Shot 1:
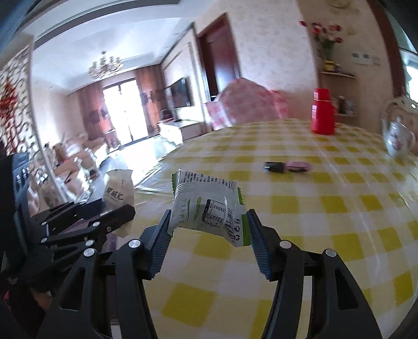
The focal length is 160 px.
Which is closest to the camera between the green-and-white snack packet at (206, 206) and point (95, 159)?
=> the green-and-white snack packet at (206, 206)
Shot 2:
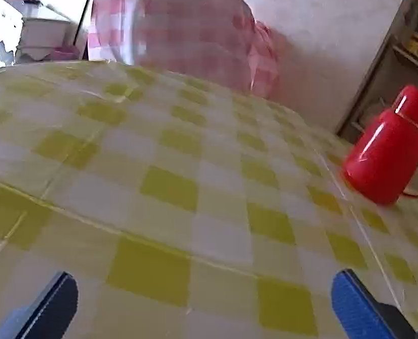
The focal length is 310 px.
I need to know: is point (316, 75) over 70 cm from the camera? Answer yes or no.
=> yes
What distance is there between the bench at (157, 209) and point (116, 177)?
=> about 5.4 cm
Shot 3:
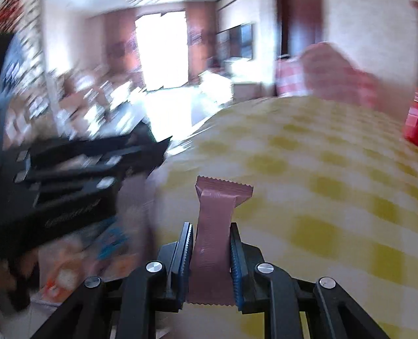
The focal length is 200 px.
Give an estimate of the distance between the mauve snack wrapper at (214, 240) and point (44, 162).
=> about 14.0 cm
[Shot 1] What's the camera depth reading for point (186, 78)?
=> about 307.4 cm
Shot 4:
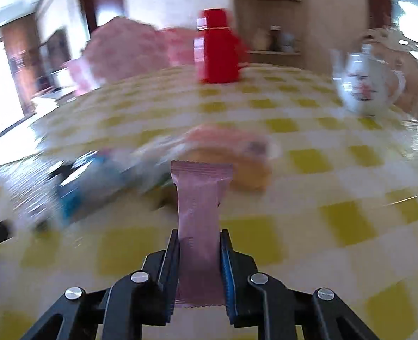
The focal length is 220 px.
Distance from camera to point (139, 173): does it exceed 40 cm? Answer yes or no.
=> no
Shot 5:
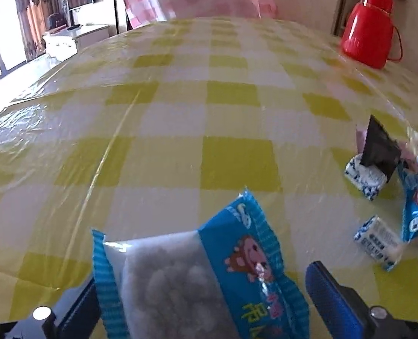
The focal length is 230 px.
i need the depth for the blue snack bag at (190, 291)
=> about 8.0 cm
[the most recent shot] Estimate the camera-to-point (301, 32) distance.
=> about 60.4 cm
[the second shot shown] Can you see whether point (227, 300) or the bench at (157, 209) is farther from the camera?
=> the bench at (157, 209)
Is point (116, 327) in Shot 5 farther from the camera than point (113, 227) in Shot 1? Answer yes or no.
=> no
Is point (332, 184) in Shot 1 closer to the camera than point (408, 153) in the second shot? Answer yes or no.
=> yes
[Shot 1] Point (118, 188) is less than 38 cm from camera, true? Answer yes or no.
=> yes
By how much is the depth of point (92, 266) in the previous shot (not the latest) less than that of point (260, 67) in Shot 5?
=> 15.1 cm
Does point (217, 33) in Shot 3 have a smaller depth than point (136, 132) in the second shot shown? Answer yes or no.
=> no
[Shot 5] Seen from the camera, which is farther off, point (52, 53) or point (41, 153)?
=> point (52, 53)
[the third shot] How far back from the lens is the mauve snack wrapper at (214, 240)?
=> about 10.5 cm
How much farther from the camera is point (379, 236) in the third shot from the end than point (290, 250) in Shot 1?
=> 13.0 cm
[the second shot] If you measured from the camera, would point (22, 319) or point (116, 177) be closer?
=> point (22, 319)
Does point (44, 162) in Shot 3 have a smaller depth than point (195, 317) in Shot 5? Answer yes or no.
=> no
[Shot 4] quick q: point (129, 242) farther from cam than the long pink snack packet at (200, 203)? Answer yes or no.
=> yes
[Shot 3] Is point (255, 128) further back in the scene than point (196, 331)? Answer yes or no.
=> yes
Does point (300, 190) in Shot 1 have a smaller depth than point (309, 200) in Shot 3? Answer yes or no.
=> no
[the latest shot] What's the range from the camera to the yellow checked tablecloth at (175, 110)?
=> about 22.0 cm
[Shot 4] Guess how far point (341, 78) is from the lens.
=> about 41.6 cm
